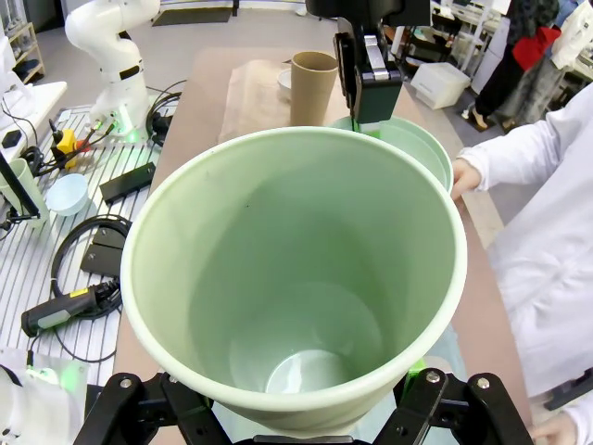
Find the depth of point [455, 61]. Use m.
Roughly 2.8 metres from the viewpoint.
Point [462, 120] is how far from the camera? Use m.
I'd say 2.5 metres.
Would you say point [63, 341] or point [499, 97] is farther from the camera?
The farther one is point [499, 97].
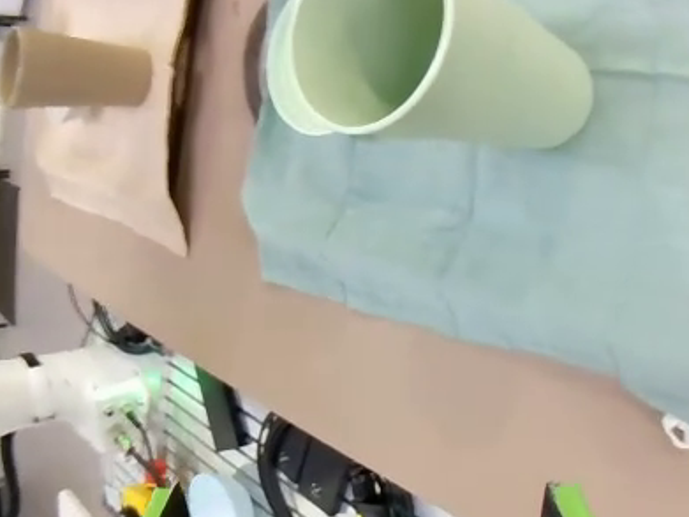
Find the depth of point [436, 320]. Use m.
Roughly 0.4 metres from the viewpoint.
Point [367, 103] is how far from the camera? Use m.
I'd say 0.3 metres.
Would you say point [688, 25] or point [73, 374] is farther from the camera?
The farther one is point [73, 374].
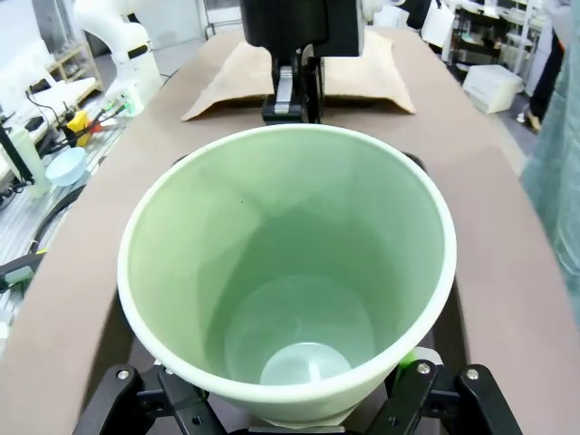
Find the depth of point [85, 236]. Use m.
Roughly 0.3 metres from the viewpoint.
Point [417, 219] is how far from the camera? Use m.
I'd say 0.1 metres.
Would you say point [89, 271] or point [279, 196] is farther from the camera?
The farther one is point [89, 271].
